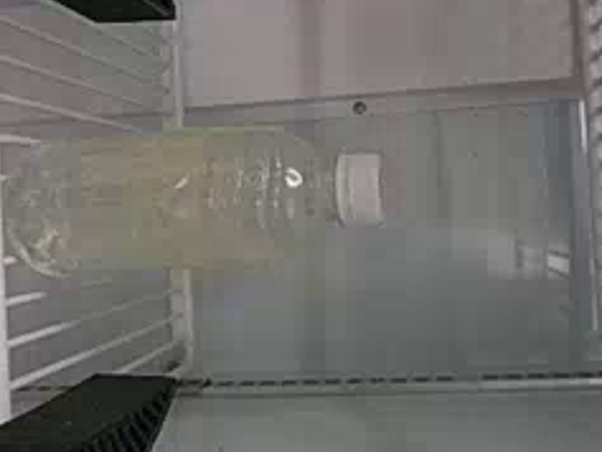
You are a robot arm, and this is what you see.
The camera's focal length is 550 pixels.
Seen from the camera, does reaching the white cap located at x=359, y=201 from its right put the hand between the bottle located at x=209, y=196 and the white cap located at x=359, y=201?
A) yes B) no
B) no

After turning the image a quarter turn counterclockwise, would the bottle located at x=209, y=196 sit above or below the white cap located at x=359, y=201?
A) above B) below
B) below

